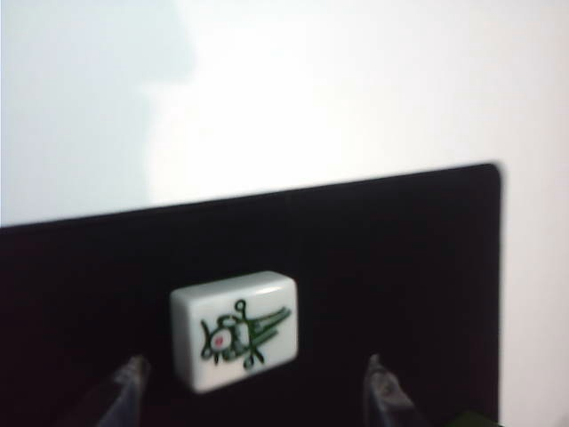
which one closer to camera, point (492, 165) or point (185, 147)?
Point (185, 147)
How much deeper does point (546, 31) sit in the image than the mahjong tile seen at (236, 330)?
6.7 inches
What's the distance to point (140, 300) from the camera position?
5.8 inches
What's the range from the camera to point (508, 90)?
11.4 inches
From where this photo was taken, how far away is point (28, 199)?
5.0 inches
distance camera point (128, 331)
5.7 inches
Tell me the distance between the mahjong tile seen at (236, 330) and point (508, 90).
10.3 inches
